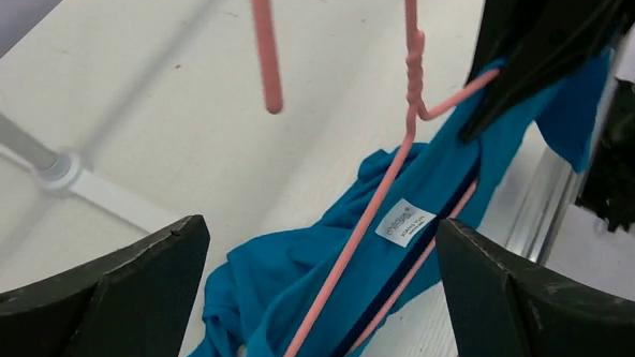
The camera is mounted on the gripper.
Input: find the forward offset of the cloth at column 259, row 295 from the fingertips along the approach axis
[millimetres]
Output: 106 mm
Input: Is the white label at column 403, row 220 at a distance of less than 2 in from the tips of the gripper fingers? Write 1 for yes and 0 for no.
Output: 0
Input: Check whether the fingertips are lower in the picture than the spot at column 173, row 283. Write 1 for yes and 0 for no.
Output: 0
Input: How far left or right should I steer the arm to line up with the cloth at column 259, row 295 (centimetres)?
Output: left: 7.7 cm
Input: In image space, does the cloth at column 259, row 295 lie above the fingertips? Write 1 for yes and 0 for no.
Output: 0
